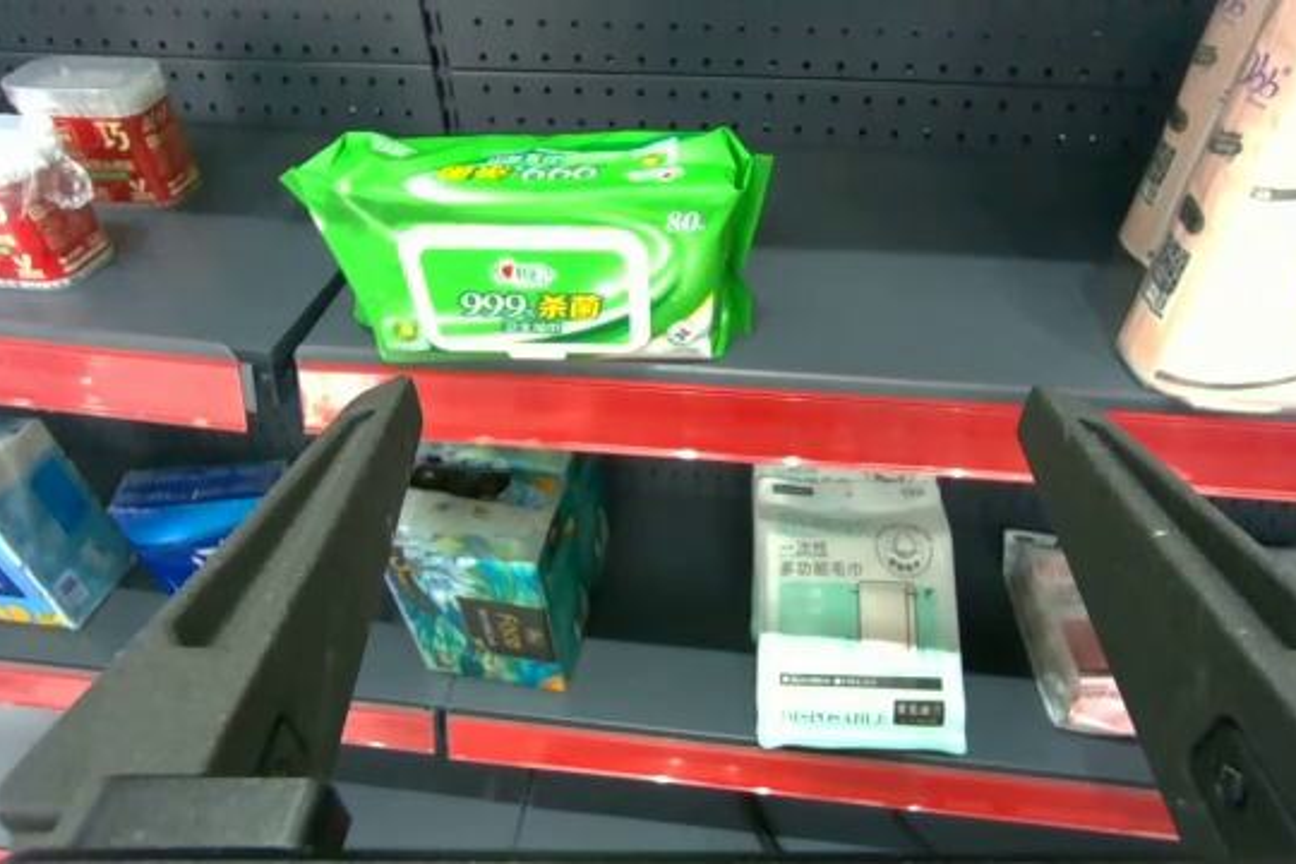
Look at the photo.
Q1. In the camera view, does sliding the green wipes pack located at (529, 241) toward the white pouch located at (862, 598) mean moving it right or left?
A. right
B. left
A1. A

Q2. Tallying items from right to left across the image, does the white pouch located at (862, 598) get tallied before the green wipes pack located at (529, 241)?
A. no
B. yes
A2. B

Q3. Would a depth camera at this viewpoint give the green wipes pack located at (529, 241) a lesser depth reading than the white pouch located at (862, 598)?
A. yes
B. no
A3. A

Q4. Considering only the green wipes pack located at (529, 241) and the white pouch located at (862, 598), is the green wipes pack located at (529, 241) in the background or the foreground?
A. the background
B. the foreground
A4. B

